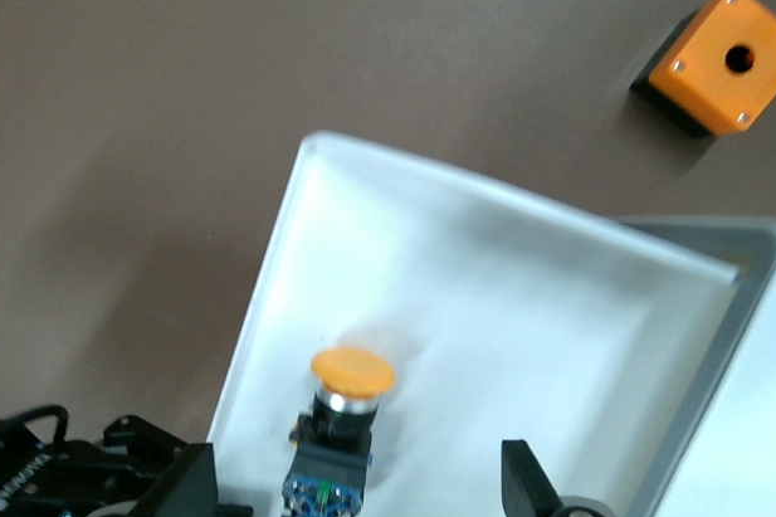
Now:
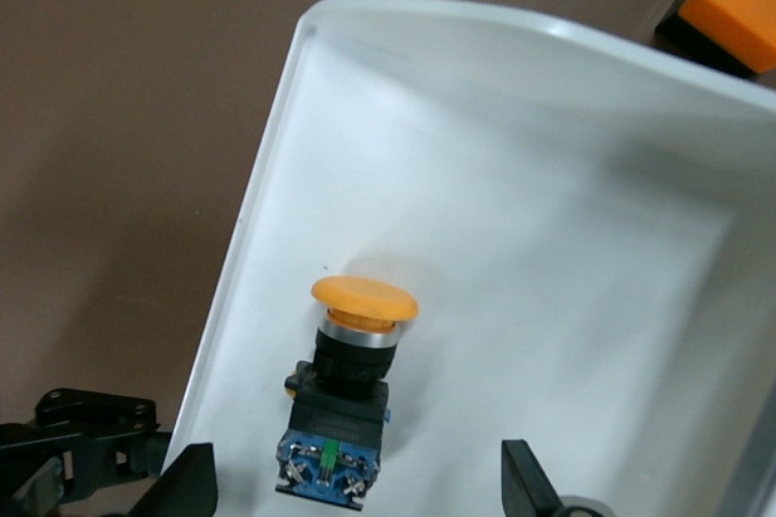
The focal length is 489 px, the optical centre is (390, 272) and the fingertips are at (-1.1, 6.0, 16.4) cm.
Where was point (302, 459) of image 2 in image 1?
[302, 496]
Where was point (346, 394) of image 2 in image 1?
[337, 445]
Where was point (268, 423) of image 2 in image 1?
[274, 461]
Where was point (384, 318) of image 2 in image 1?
[366, 391]
